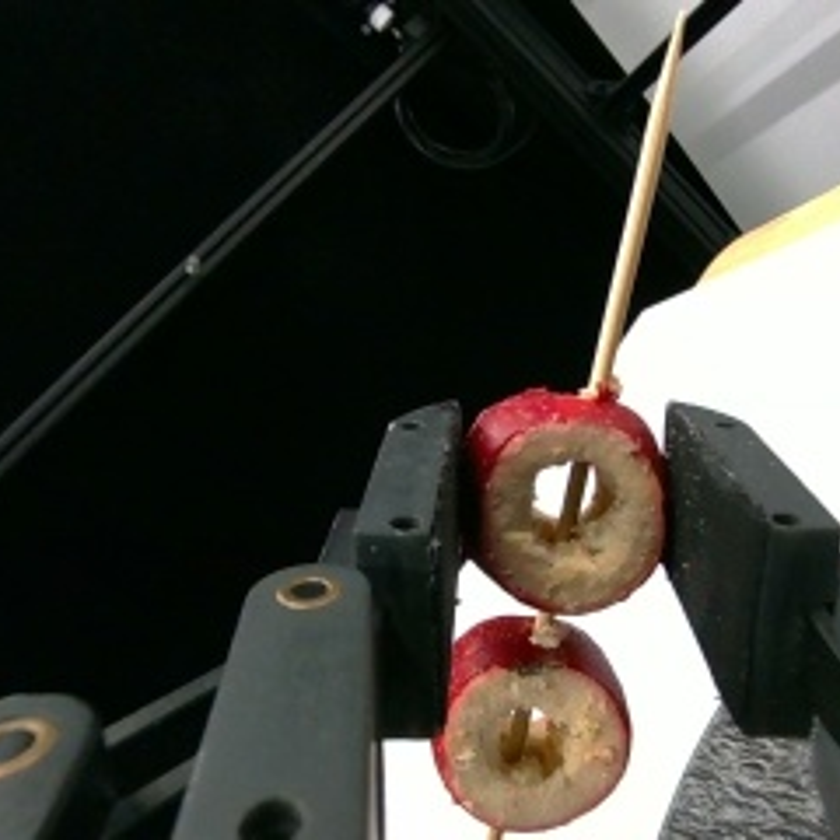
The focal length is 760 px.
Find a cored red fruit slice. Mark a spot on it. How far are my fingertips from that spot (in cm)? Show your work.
Where the fingertips would meet: at (559, 463), depth ≈ 11.2 cm
Cored red fruit slice: at (568, 572), depth ≈ 10.8 cm
Ahead = object depth - fingertip depth = 10.8 - 11.2 = -0.4 cm
Right of the fingertips ≈ 0.1 cm
Down from the fingertips ≈ 1.5 cm
Distance = √(ahead² + right² + down²) = √((-0.4)² + 0.1² + 1.5²) = 1.6 cm
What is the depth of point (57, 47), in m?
1.205
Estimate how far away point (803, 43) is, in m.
1.389
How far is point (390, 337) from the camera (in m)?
1.398
